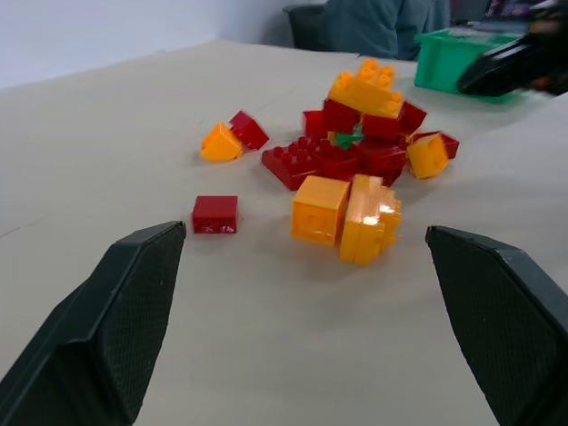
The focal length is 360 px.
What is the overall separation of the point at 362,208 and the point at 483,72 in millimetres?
145

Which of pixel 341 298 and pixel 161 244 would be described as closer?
pixel 161 244

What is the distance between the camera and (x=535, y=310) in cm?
6.2

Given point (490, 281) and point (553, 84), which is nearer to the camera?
point (490, 281)

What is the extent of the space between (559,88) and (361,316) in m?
0.226

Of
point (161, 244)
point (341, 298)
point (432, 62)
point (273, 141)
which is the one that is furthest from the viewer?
point (432, 62)

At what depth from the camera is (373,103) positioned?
0.314 meters

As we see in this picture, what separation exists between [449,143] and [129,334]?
0.347 metres

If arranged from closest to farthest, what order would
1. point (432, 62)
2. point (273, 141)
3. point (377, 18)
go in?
point (273, 141) < point (432, 62) < point (377, 18)

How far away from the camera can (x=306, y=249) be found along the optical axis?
0.783ft

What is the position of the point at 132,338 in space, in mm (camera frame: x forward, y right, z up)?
(67, -29, -24)

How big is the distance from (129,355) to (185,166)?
28.4 cm

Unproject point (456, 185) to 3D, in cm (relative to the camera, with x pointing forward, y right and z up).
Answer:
(30.9, 14.9, 2.4)

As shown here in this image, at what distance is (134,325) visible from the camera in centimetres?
6.7

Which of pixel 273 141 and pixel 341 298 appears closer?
pixel 341 298

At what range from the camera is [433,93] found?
572 mm

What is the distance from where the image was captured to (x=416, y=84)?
601mm

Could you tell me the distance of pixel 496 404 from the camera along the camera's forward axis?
0.070 meters

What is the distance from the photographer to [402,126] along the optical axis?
0.353m

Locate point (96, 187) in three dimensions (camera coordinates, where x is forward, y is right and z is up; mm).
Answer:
(301, -159, 22)

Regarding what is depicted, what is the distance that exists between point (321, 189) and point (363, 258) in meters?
0.056

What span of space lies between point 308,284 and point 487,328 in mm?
142

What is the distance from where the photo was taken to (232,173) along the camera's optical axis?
324 millimetres
